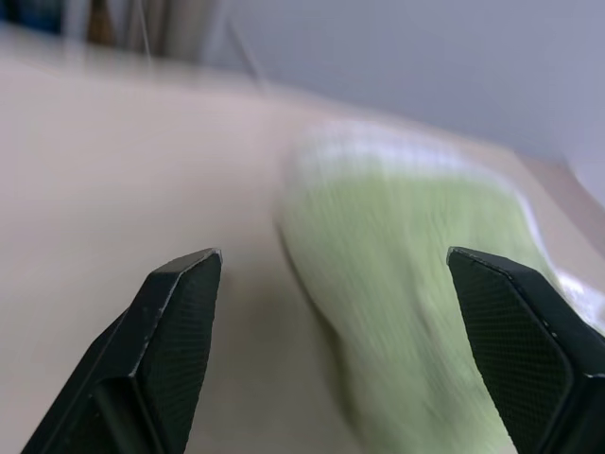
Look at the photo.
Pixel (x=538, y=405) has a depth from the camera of 64 mm.
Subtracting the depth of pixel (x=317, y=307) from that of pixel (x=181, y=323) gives -68 mm.
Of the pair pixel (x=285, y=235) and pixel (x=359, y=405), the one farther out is pixel (x=285, y=235).
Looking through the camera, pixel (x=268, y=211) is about 159 mm away.
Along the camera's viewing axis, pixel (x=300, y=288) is 141 mm out.
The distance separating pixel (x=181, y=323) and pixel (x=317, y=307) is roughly 75 mm.
